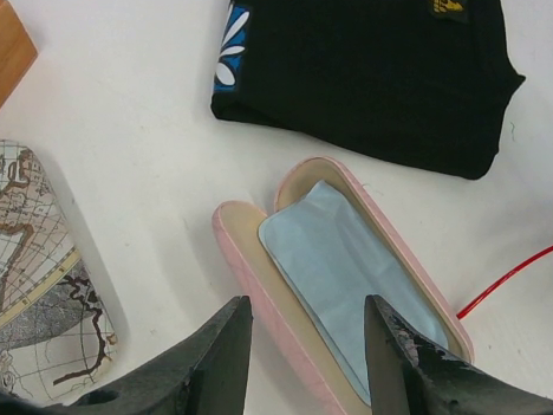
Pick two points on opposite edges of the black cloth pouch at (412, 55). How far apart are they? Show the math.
Real span ≈ 22.4 cm
Edge pixels: (228, 16), (523, 79)
Span in pixels = √((523 - 228)² + (79 - 16)²) = 302 px
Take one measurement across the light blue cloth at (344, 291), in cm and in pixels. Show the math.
Real span ≈ 6.3 cm
Edge pixels: (310, 316), (394, 257)
Span in pixels = √((394 - 310)² + (316 - 257)²) = 103 px
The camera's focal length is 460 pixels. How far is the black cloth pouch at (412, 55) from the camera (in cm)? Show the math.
Depth = focal length × real span / span in pixels = 460 × 22.4 / 302 = 34.1 cm
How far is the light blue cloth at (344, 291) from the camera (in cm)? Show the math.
Depth = focal length × real span / span in pixels = 460 × 6.3 / 103 = 28.1 cm
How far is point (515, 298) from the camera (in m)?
0.314
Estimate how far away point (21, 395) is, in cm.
22.6
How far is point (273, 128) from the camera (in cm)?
32.8
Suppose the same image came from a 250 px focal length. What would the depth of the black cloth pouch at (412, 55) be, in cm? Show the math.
Depth = focal length × real span / span in pixels = 250 × 22.4 / 302 = 18.5 cm
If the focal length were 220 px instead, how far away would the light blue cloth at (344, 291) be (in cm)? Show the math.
Depth = focal length × real span / span in pixels = 220 × 6.3 / 103 = 13.5 cm
